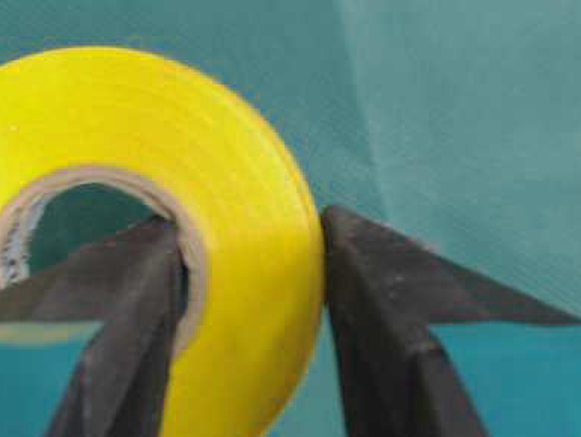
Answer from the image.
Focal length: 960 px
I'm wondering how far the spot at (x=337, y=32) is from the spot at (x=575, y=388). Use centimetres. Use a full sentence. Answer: Taking depth into account, the spot at (x=575, y=388) and the spot at (x=337, y=32) are 11.4cm apart.
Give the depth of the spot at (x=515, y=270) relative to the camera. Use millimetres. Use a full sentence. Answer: Relative to the camera, the spot at (x=515, y=270) sits at a depth of 194mm.
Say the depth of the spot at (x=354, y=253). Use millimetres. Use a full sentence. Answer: The spot at (x=354, y=253) appears at a camera distance of 137mm.
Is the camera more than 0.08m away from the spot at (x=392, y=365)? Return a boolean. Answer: True
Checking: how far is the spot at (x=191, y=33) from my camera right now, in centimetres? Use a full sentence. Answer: The distance between the lens and the spot at (x=191, y=33) is 19.3cm.
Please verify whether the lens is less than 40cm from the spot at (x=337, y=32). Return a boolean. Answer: True
